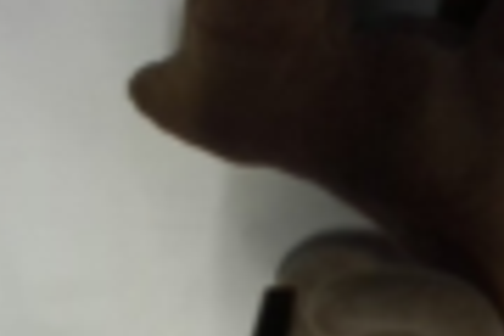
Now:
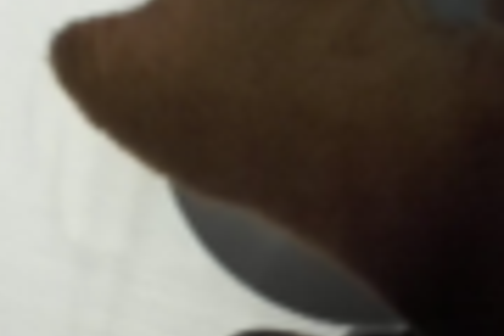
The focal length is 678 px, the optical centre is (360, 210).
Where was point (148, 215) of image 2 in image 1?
out of view
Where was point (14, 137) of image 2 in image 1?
out of view
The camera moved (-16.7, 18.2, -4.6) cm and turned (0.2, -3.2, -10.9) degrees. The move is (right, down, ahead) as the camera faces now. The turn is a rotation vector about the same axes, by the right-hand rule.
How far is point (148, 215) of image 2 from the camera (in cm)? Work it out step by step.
Same point in image 1: out of view, so can't triangulate
Depth ≈ 36.7 cm
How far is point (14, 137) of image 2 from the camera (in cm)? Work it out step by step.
Same point in image 1: out of view, so can't triangulate
Depth ≈ 36.0 cm
